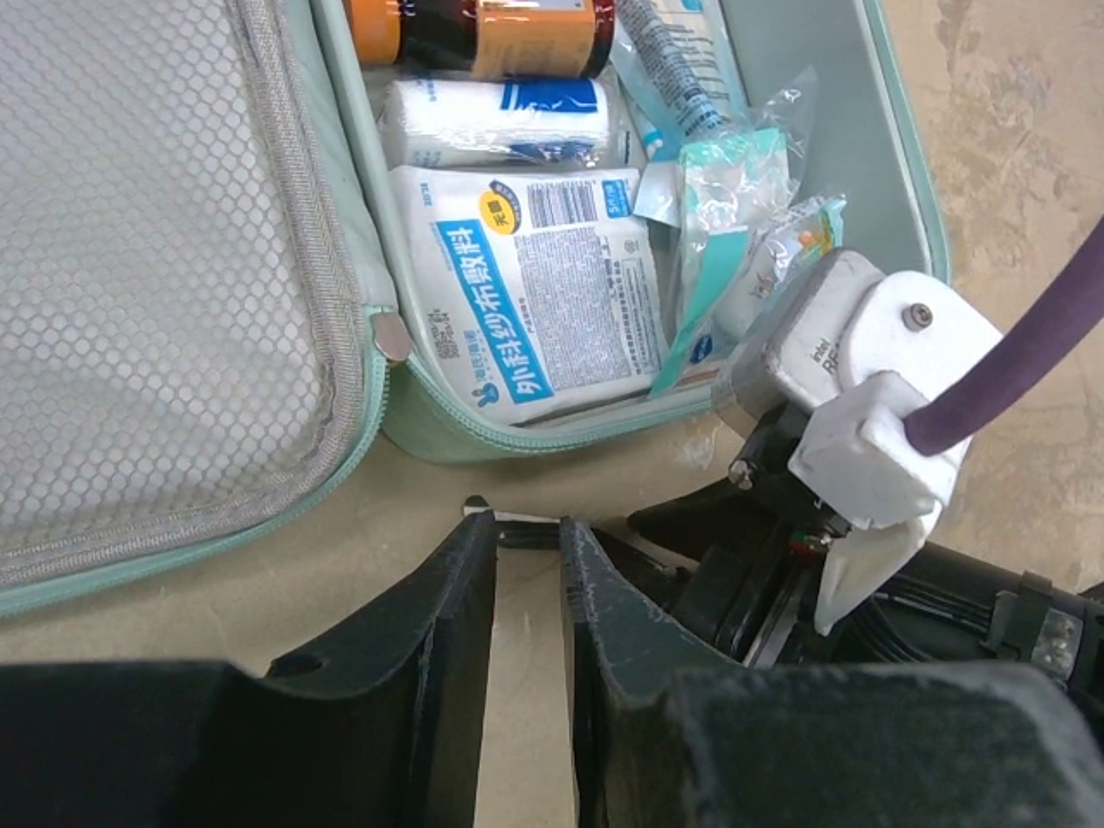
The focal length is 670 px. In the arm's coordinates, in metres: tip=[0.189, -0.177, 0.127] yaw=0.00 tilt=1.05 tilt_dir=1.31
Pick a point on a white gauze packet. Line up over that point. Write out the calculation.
White gauze packet: at (535, 288)
Spot straight below the gripper: (411, 526)
Gap right in the image: about 0.038 m
Gap up in the image: about 0.090 m
Image right, in the arm's axes = (cos(yaw), sin(yaw)) = (cos(0.00), sin(0.00)) = (1.000, 0.000)
Image up, in the arm's axes = (-sin(yaw), cos(yaw)) = (0.000, 1.000)
Move = gap right * image right + gap up * image up = 0.038 * (1.000, 0.000) + 0.090 * (0.000, 1.000) = (0.038, 0.090) m
New position = tip + move = (0.189, -0.177) + (0.038, 0.090) = (0.227, -0.087) m
Distance to move = sqrt(0.038^2 + 0.090^2) = 0.098 m
Lined up to begin with (within 0.02 m)? 0.098 >= 0.02, so no
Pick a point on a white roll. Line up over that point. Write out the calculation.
White roll: at (442, 125)
Spot straight below the gripper: (411, 526)
Gap right in the image: about -0.002 m
Gap up in the image: about 0.141 m
Image right, in the arm's axes = (cos(yaw), sin(yaw)) = (cos(0.00), sin(0.00)) = (1.000, 0.000)
Image up, in the arm's axes = (-sin(yaw), cos(yaw)) = (0.000, 1.000)
Move = gap right * image right + gap up * image up = -0.002 * (1.000, 0.000) + 0.141 * (0.000, 1.000) = (-0.002, 0.141) m
New position = tip + move = (0.189, -0.177) + (-0.002, 0.141) = (0.187, -0.036) m
Distance to move = sqrt((-0.002)^2 + 0.141^2) = 0.141 m
Lined up to begin with (within 0.02 m)? 0.141 >= 0.02, so no
